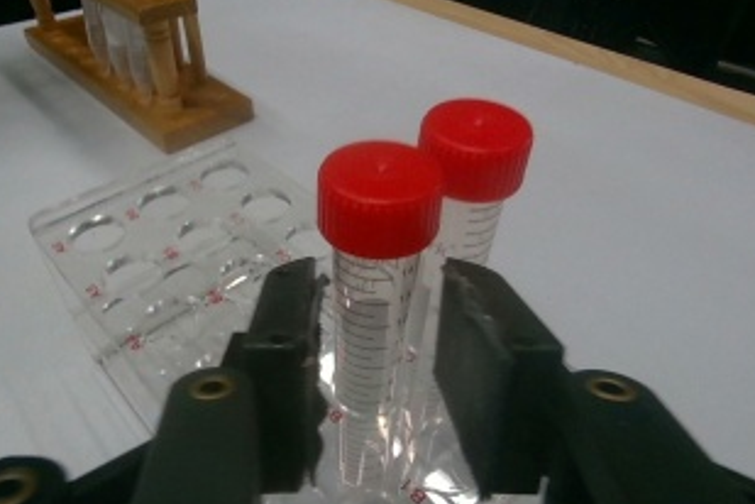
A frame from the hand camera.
The red cap near (379, 184) has a width of 1.9 cm.
The red cap near (379, 184) lies at roughly 8.4 cm from the camera.
